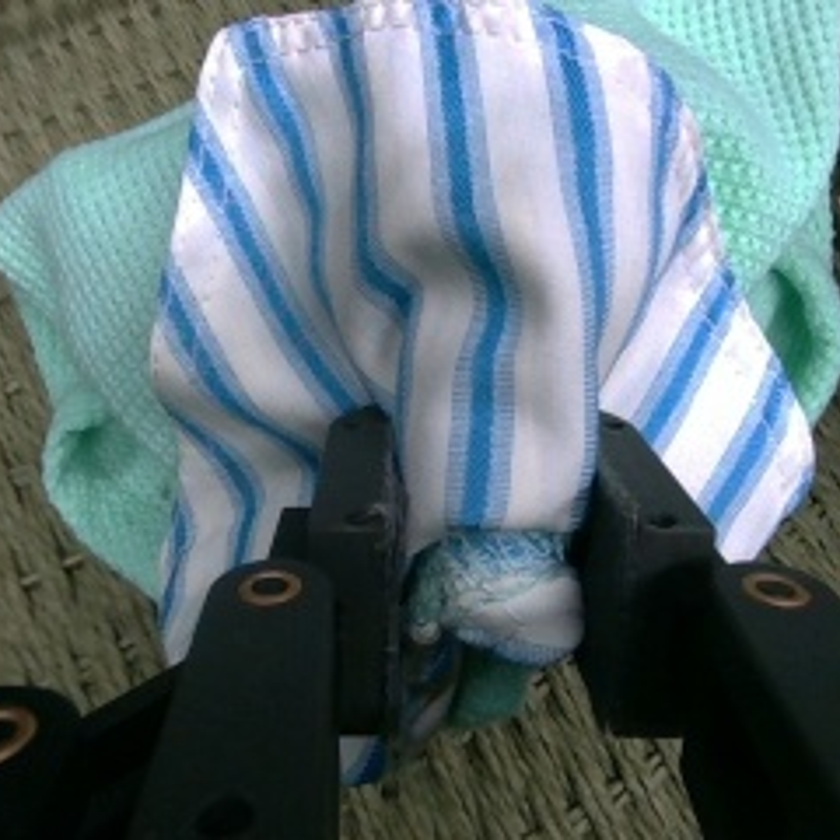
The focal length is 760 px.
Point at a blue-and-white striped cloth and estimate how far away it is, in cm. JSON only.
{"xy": [449, 250], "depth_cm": 8.5}
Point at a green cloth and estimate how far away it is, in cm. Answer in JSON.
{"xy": [71, 236], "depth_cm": 10.9}
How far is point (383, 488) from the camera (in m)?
0.08
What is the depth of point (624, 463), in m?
0.09
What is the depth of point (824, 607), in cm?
6.8
